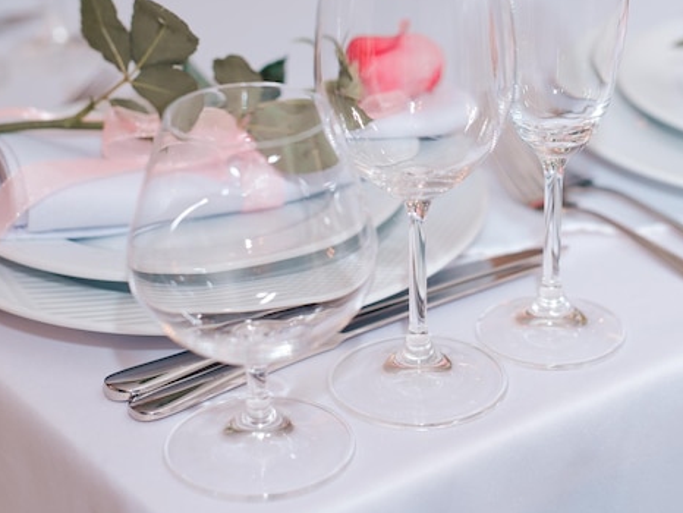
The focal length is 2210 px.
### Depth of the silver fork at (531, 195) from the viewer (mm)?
977 mm, roughly.

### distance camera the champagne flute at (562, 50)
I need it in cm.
84.6 cm from the camera.

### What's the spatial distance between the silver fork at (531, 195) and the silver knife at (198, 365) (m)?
Roughly 0.199 m.

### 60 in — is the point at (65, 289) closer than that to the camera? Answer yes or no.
Yes

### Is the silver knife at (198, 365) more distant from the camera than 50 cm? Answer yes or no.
Yes

